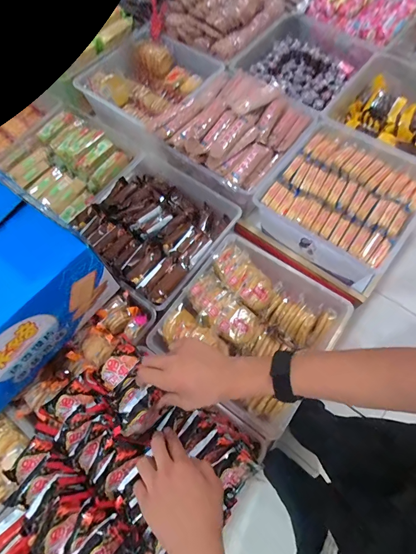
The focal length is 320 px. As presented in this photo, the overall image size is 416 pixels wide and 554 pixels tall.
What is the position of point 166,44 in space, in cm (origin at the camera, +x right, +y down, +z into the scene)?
(-10.7, -60.1, 83.2)

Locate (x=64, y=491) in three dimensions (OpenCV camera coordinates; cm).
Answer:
(-19.6, 29.4, 44.0)

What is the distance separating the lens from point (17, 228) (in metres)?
0.477

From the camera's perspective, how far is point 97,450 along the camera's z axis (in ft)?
1.538

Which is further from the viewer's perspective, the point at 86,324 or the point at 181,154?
the point at 181,154

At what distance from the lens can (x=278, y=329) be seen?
0.668 m

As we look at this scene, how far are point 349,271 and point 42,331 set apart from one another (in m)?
0.580

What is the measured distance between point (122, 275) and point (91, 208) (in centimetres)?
16.5

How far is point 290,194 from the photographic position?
69.2 cm

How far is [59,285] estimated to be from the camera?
0.480 metres

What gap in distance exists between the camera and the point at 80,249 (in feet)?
1.564

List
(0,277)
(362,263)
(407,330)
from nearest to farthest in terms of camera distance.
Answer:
(0,277), (362,263), (407,330)

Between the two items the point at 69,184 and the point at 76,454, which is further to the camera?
the point at 69,184

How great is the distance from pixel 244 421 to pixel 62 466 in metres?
0.285

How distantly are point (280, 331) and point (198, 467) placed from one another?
33.5cm

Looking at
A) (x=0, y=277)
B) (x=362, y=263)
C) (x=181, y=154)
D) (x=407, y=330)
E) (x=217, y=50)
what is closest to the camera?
(x=0, y=277)

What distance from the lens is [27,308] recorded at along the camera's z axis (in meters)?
0.460

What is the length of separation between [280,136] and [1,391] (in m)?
0.753

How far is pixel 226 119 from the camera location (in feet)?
2.239

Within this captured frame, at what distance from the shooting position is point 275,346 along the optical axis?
65.9cm

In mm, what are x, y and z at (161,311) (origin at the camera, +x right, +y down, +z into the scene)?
(-90, 69, 632)

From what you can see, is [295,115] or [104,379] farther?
[295,115]

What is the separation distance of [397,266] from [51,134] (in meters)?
1.354
